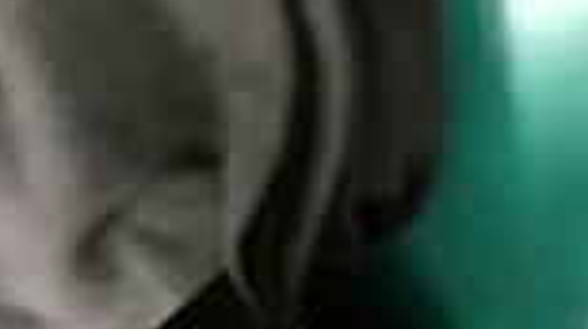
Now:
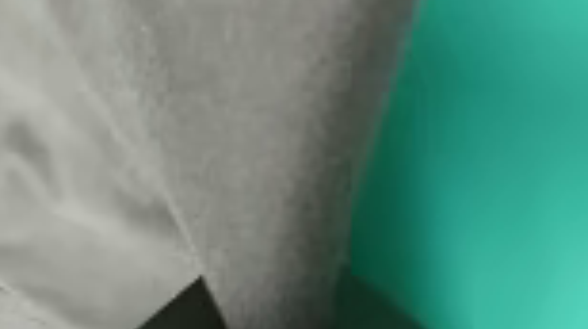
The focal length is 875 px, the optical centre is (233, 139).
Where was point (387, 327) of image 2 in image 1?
on the gripper
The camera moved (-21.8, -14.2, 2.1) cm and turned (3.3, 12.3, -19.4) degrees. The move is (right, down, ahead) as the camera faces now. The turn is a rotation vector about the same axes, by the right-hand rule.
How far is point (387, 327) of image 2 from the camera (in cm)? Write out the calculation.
Match in image 1: it moves with the camera, so can't triangulate
Depth ≈ 13.0 cm
